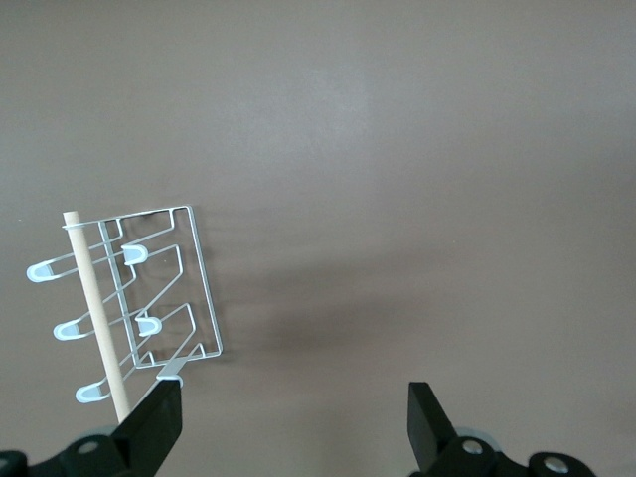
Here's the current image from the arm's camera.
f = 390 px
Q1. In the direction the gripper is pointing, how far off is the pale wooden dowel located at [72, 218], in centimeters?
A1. 21.7 cm

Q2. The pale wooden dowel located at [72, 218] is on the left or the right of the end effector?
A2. Left

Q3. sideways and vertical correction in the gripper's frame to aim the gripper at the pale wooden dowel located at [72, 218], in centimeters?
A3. Left 23.5 cm, up 6.8 cm

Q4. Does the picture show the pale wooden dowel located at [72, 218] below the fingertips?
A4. No

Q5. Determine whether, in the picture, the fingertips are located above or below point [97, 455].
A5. Above

